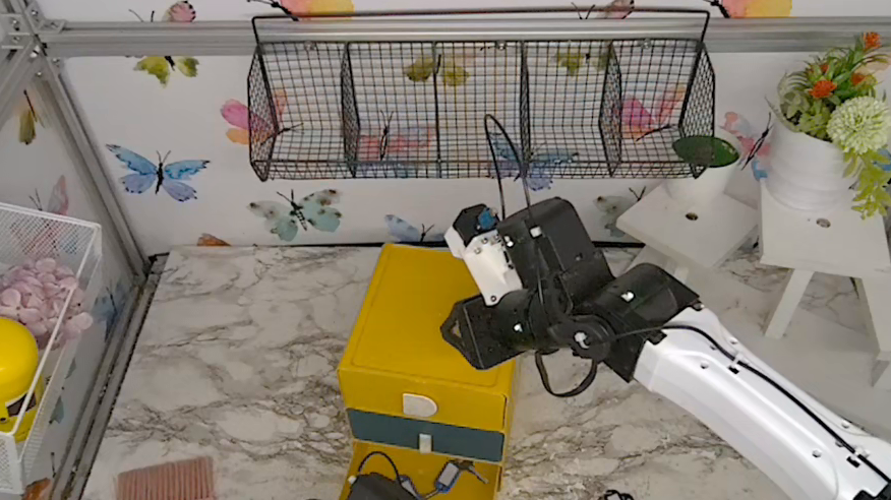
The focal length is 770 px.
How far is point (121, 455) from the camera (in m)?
1.016
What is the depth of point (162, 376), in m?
1.099
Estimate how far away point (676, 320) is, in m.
0.568
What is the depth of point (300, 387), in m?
1.080
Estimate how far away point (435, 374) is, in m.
0.823
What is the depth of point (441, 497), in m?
0.967
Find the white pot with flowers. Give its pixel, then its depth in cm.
(832, 144), 86.3 cm
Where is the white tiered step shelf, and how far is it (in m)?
(883, 342), 0.929 m
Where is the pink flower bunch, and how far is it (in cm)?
(40, 295), 70.1 cm
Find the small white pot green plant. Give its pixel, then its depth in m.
(705, 161), 1.057 m
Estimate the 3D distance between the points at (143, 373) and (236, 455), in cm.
20.8
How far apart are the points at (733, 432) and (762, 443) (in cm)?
2.3
